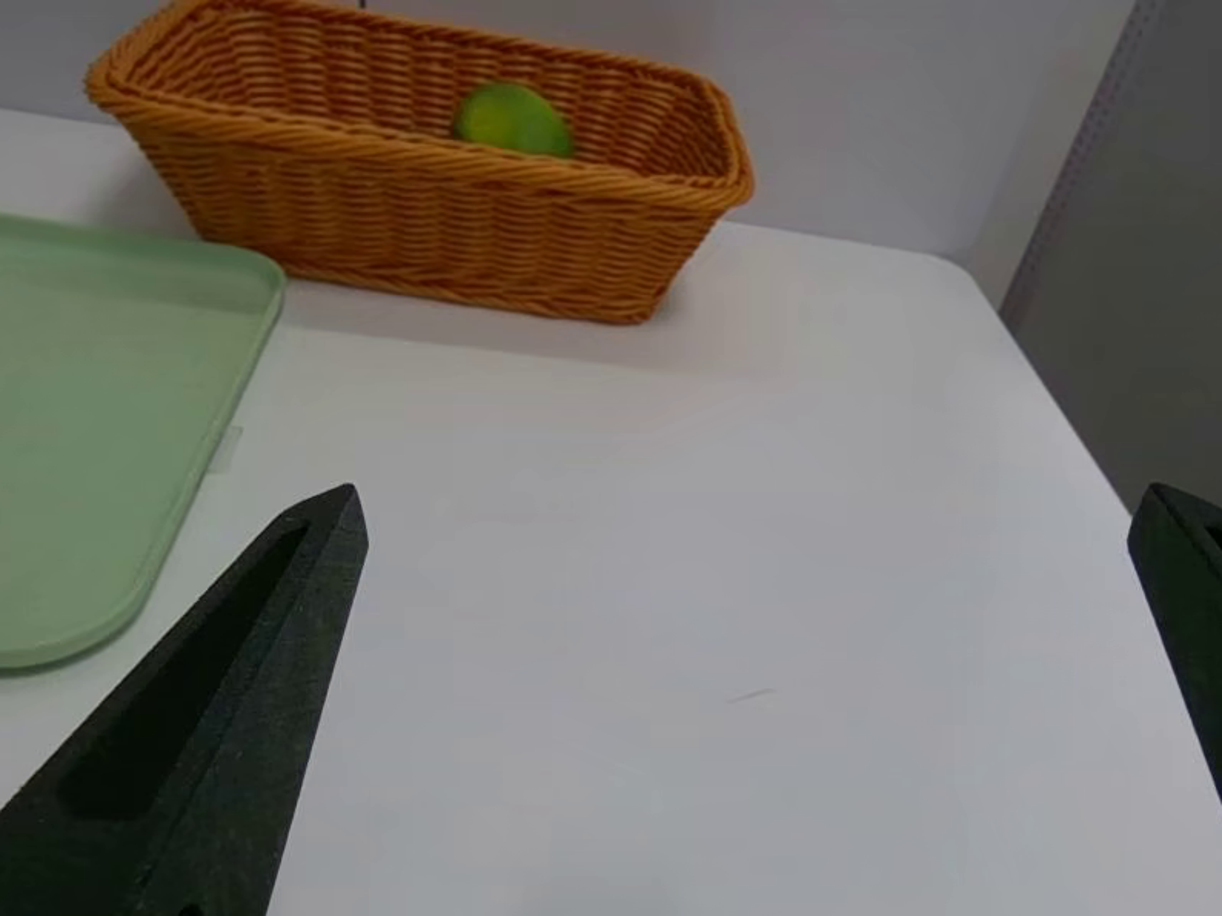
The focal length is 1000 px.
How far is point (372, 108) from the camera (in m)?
0.565
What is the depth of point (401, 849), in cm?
26.6
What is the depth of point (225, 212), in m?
0.457
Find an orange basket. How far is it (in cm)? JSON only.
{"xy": [434, 232], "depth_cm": 46.3}
